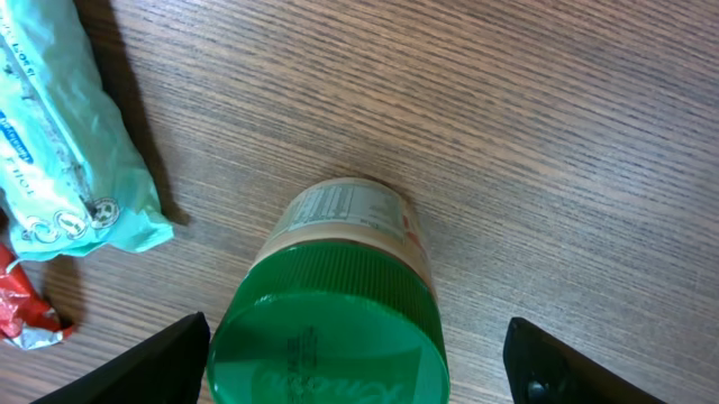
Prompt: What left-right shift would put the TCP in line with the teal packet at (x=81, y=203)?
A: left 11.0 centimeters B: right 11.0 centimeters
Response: A

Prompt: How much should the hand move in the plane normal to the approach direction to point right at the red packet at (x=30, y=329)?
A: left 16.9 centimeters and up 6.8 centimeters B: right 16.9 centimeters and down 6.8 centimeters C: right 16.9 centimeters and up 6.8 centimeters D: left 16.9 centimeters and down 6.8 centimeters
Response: D

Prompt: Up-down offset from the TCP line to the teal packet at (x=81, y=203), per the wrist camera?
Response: up 1.0 centimeters

